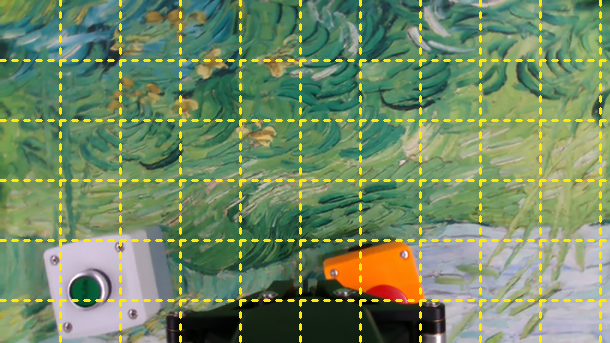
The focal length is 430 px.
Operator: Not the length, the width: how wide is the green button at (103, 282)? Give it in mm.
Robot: 30 millimeters
